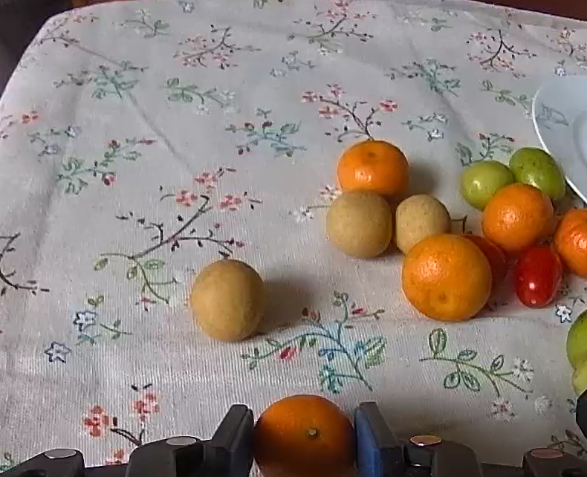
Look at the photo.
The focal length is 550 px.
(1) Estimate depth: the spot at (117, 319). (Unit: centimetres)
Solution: 19.9cm.
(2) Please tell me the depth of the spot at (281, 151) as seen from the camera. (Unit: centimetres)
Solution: 27.8cm.
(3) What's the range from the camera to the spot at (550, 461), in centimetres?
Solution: 8.7cm.
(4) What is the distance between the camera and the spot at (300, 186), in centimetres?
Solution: 26.0cm.
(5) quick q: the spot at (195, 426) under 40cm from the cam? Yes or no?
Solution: Yes.
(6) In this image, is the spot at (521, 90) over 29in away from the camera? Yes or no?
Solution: No.
